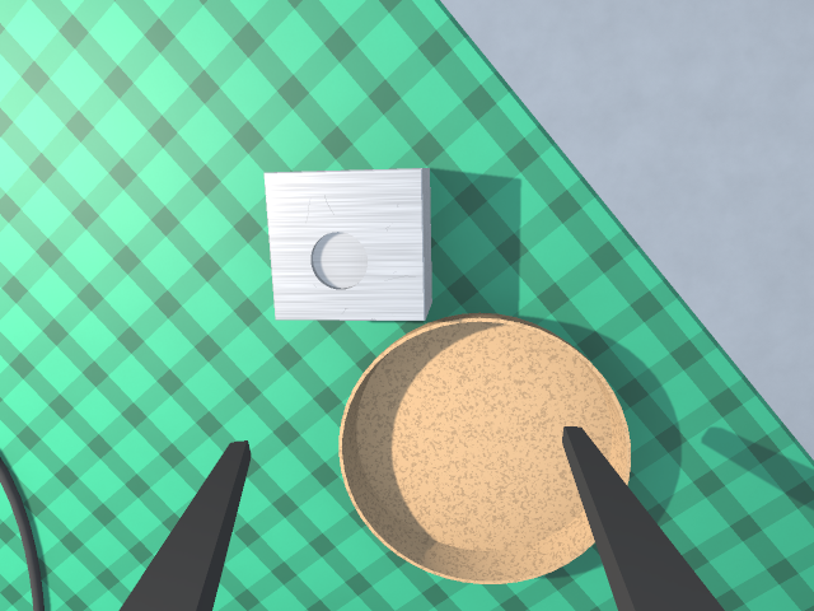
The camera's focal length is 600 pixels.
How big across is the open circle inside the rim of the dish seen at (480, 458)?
128 mm

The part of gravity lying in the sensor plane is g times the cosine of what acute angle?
75 degrees

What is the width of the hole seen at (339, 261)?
24 mm

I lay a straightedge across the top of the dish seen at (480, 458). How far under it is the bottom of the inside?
19 mm

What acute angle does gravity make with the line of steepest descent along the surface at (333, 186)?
90 degrees

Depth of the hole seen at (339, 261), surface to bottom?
3 mm

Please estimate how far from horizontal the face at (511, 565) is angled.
82 degrees

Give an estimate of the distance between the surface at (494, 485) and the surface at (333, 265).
136 mm

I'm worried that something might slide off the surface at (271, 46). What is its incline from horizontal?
0 degrees

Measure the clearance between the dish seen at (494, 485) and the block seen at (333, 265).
6 mm

